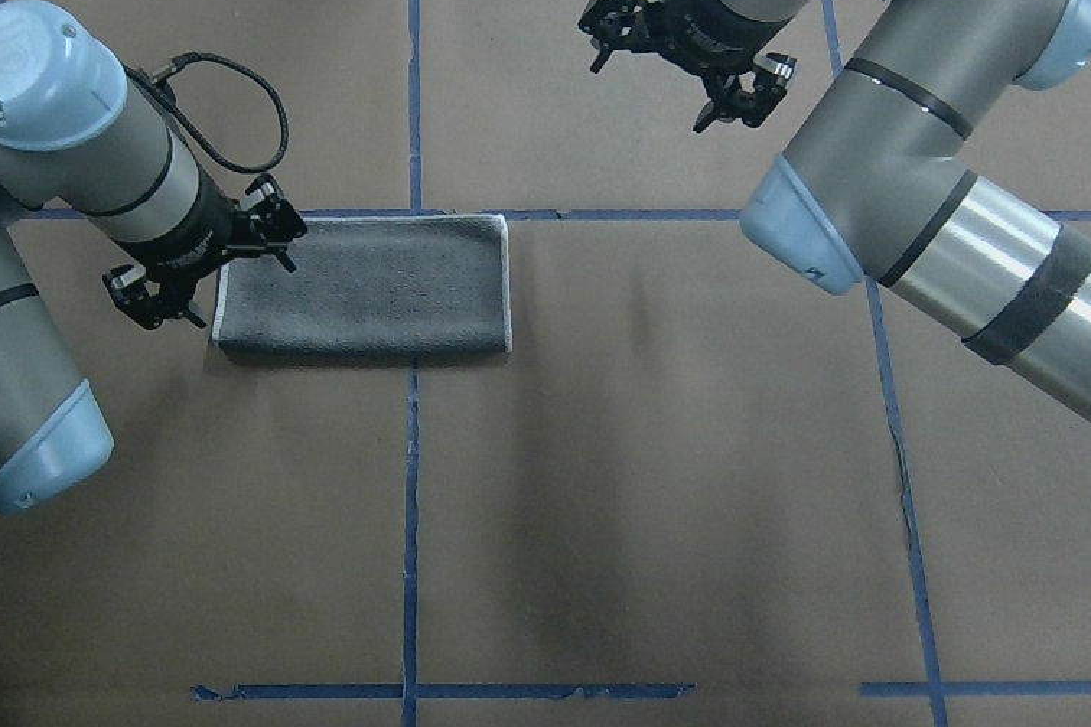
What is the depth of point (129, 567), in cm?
78.9
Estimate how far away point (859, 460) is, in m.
0.821
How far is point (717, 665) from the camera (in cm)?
76.4
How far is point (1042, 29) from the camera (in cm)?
50.3
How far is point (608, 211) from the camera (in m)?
0.898
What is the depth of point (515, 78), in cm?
94.9
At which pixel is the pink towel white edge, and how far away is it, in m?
(364, 283), 0.862 m
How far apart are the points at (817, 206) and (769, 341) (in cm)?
34.2
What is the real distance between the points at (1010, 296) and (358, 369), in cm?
49.4
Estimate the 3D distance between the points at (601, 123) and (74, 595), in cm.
60.7
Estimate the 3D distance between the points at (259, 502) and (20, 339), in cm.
30.3
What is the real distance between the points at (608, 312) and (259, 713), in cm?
42.5
